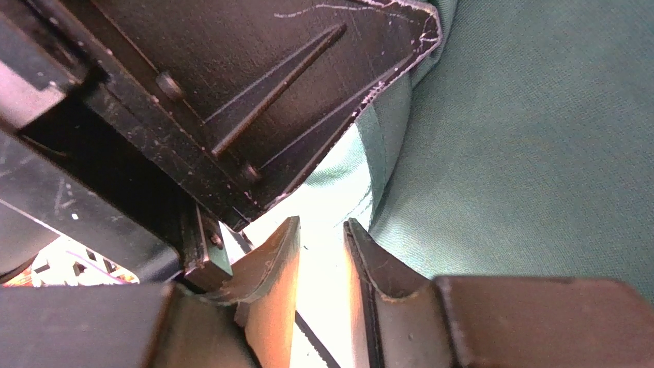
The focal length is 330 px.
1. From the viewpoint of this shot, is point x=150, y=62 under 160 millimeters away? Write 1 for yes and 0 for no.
1
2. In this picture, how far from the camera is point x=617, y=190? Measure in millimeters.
91
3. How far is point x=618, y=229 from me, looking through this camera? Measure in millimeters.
94
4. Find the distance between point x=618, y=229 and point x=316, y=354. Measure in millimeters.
306
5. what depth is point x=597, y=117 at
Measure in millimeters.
89
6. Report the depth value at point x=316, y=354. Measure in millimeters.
338
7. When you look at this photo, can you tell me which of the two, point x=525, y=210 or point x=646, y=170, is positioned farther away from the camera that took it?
point x=525, y=210
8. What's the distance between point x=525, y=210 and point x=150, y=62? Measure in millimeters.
120
